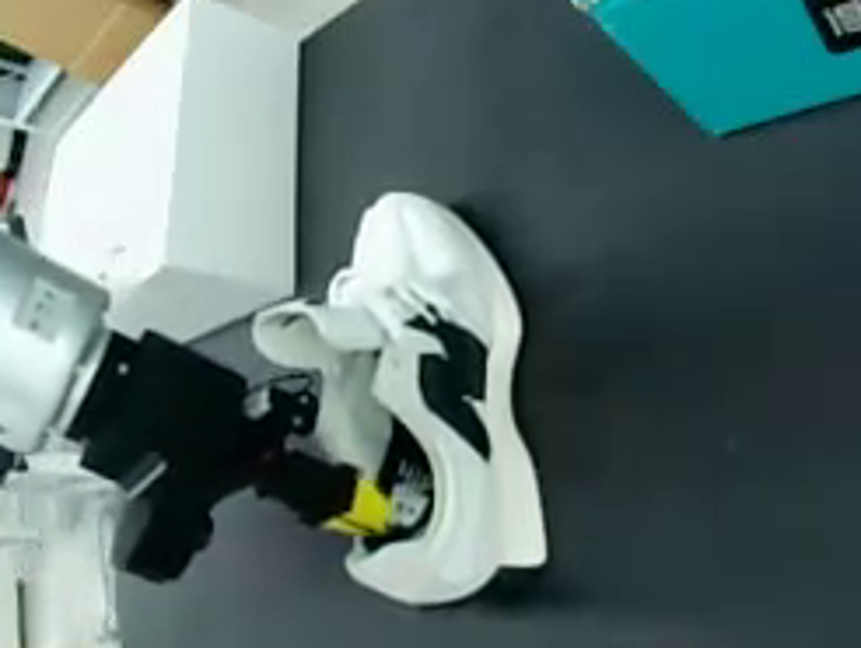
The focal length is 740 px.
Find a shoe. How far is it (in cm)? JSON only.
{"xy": [414, 338], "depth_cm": 45.0}
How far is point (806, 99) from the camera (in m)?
0.343
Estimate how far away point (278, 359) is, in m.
0.445
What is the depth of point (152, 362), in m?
0.360
